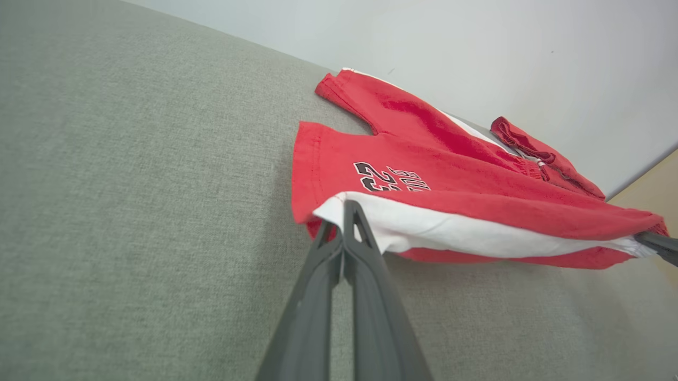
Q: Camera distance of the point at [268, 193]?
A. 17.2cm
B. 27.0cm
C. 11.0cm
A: A
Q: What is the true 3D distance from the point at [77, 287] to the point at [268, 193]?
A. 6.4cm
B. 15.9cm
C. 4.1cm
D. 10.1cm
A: D
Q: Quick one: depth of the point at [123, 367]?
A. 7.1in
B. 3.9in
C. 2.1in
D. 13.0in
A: B
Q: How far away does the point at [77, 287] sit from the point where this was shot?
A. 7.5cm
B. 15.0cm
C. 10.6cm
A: C
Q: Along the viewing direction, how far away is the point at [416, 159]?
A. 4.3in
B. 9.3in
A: B
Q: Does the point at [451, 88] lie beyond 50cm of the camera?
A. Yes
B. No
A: A
